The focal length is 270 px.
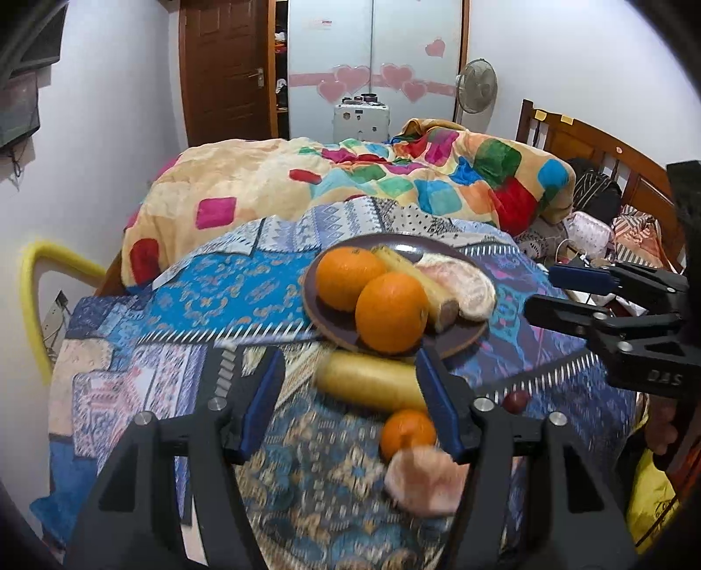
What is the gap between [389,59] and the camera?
150.2 cm

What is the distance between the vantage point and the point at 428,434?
146 mm

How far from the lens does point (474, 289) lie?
0.782ft

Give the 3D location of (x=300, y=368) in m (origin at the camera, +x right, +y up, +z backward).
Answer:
(-0.043, -0.072, -0.216)

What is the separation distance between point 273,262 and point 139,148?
199.0 cm

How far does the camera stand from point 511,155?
1.959ft

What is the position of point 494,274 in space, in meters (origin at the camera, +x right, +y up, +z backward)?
(0.185, 0.011, -0.315)

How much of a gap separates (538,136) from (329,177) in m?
1.47

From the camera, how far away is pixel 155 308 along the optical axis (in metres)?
0.27

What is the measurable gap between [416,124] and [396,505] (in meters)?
1.21

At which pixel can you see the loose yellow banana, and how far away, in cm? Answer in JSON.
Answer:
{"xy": [368, 386], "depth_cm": 17.3}

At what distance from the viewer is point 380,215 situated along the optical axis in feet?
1.53

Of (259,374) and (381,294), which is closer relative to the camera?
(259,374)

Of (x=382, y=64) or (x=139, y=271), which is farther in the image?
(x=382, y=64)

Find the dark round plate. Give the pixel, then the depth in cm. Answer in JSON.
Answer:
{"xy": [456, 347], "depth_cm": 20.8}

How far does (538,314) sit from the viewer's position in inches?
4.97

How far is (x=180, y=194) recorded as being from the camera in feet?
1.75

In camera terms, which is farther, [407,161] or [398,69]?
[398,69]

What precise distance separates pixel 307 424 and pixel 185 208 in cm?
55.9
